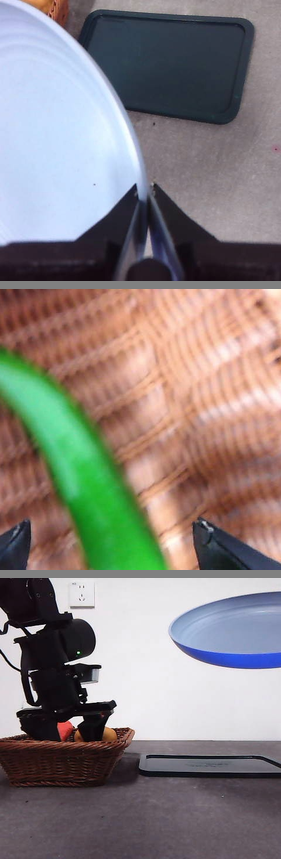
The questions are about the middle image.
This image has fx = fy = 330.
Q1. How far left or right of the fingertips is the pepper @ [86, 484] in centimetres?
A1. left: 1 cm

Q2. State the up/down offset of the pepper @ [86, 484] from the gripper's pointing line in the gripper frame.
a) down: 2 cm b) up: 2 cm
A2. b

